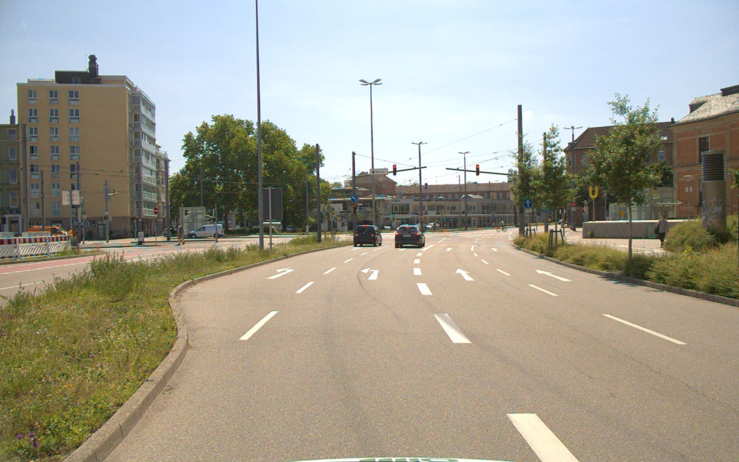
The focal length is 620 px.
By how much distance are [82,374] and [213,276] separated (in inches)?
488

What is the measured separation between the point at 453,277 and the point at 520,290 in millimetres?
4254

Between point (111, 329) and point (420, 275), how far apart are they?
1244cm

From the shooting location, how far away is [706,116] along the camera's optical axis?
6270cm

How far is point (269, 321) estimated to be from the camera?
1022cm

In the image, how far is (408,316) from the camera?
1086 centimetres

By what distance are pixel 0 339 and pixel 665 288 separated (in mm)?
14420

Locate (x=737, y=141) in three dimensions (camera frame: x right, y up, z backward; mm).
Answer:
(34385, 7741, -59052)

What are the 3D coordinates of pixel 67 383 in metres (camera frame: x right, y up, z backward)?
(-2.73, -1.32, -5.50)

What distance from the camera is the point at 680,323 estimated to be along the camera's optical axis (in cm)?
1011

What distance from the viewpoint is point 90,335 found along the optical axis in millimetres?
8651

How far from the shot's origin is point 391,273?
20919mm

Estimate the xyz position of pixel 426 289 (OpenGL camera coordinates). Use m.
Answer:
(1.28, -1.49, -15.60)

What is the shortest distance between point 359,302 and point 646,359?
6.56 meters

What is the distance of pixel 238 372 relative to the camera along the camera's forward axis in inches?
258

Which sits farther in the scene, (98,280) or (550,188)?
(550,188)

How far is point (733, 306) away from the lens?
1226cm

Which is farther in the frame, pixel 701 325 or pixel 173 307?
pixel 173 307

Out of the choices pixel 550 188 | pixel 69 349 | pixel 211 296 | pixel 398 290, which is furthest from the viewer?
pixel 550 188

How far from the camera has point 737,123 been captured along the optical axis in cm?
5902

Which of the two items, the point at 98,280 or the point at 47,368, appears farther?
the point at 98,280

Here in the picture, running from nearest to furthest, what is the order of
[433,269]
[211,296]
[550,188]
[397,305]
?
[397,305], [211,296], [433,269], [550,188]

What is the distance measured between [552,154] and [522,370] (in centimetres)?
2662
